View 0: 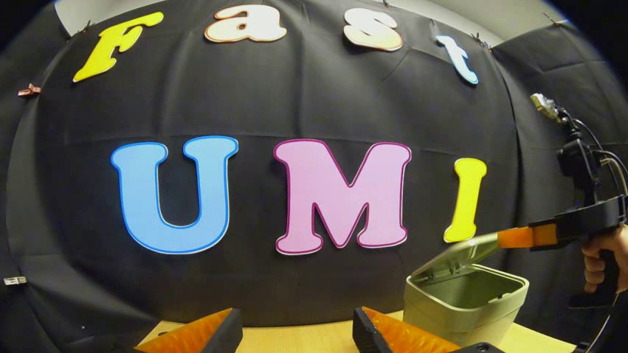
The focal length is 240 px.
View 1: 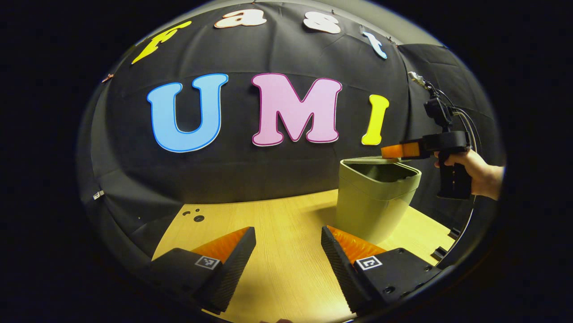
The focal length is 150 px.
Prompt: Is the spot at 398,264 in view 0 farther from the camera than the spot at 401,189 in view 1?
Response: yes

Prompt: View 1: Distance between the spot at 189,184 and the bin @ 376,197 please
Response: 67.6 centimeters

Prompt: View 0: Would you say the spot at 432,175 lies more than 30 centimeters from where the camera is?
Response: yes

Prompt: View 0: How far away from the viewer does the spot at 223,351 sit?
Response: 8.1 centimeters

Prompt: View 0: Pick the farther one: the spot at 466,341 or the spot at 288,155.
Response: the spot at 288,155

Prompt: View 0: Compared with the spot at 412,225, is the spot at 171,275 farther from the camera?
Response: no

